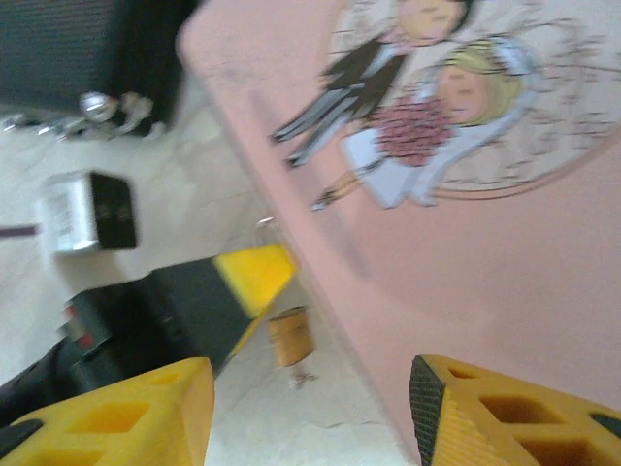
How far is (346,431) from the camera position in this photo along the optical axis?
0.227 metres

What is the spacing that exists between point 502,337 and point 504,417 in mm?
54

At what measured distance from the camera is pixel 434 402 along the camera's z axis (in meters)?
0.077

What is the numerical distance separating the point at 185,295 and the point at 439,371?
0.429 ft

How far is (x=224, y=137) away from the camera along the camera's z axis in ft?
0.972

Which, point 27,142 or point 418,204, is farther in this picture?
point 27,142

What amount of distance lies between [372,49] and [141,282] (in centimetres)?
14.9

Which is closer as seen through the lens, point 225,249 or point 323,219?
point 323,219

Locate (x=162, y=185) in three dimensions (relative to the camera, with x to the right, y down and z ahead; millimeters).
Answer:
(-122, -41, 322)

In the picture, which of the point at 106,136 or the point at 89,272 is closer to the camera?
the point at 89,272

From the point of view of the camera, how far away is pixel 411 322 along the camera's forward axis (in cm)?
13.5

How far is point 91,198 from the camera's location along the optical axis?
190 mm

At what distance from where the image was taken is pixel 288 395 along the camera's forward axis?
0.248m

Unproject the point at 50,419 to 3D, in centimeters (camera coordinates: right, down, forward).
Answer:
(-4.4, 3.2, 6.5)

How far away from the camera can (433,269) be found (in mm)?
133

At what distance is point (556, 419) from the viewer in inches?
2.46

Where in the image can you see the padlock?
[289, 337]
